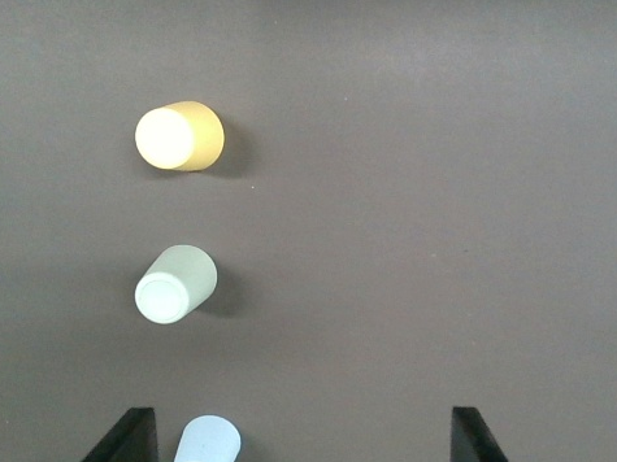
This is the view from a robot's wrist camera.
Can you measure the point at (192, 229) to the point at (533, 387), in millimetres?
Answer:
461
What's the range from the camera to the point at (494, 112), in millimetres?
Answer:
546
If I'm looking through this camera, how far away is the point at (544, 440), in millimetres?
Answer:
627
At what distance from the camera does the point at (218, 426) appear, in millimetres?
Answer:
628
distance camera the point at (247, 353)
[millimetres]
Answer:
619
